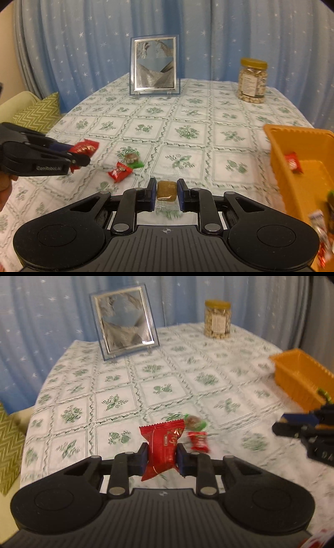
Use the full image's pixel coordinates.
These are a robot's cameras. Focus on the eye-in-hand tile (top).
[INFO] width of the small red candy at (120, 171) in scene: 3.2 cm
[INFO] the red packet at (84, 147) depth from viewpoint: 21.2 cm
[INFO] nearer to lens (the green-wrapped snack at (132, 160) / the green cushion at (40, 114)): the green-wrapped snack
